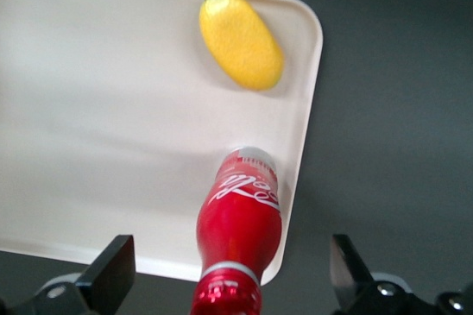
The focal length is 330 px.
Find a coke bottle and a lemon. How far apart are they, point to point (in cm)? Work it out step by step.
Coke bottle: pixel (239, 229), depth ≈ 16.7 cm
Lemon: pixel (241, 40), depth ≈ 24.1 cm
Gap across the image ≈ 11.4 cm
Depth gap = 24.1 − 16.7 = 7.4 cm
Total distance = √(gap across the image² + depth gap²) = √(11.4² + 7.4²) = 13.6 cm
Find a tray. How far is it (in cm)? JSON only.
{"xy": [99, 110], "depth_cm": 29.8}
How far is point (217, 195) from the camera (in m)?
0.194
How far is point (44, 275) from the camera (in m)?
0.329
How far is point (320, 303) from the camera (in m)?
0.328
